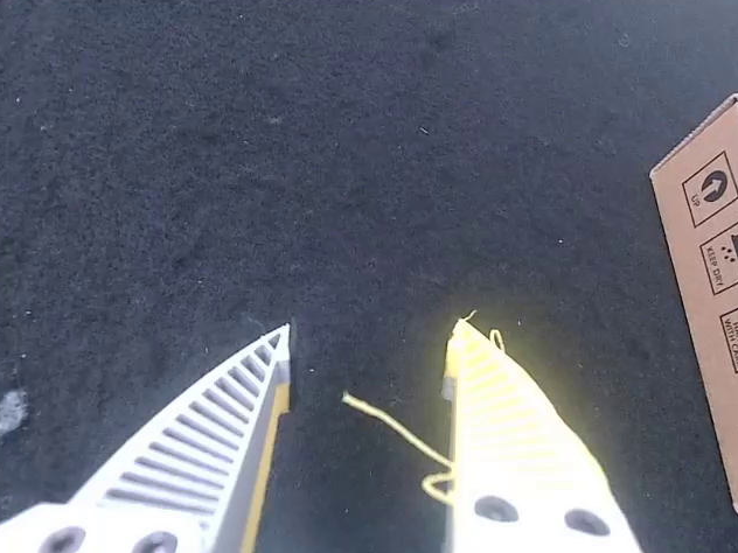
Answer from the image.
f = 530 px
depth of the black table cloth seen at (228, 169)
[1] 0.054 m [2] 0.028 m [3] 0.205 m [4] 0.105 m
3
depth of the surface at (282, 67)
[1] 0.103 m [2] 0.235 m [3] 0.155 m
2
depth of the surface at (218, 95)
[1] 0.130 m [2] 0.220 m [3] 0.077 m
2
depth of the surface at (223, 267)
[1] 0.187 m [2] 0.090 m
1
